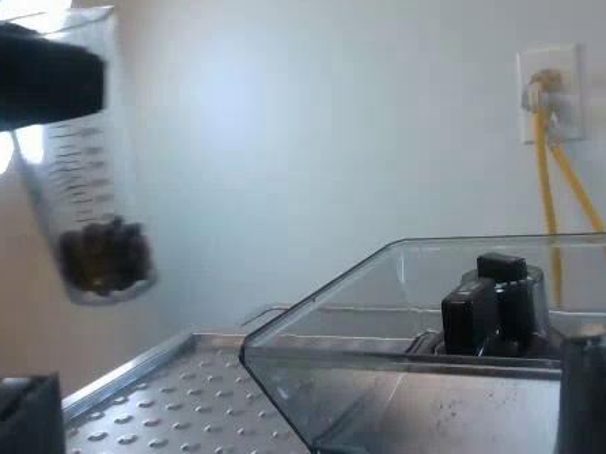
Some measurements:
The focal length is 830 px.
- What is the depth value of the espresso machine at (173, 432)? Report lengths in millimetres.
- 405 mm
- Depth reading at pixel (16, 233)? Report lengths in millimetres.
- 1580 mm
- Depth estimate for pixel (144, 184), please. Report lengths in millimetres.
- 1443 mm
- Say the depth of pixel (205, 295). Report lengths in millimetres.
- 1418 mm
- Pixel (549, 53) is how far from the camera? Report lengths in millimetres.
- 1079 mm
- Please identify which of pixel (531, 45) and pixel (246, 21) is nearest the camera.
- pixel (531, 45)
- Distance between the espresso machine at (173, 432) and pixel (144, 184) please
Report lengths in millimetres.
- 1074 mm
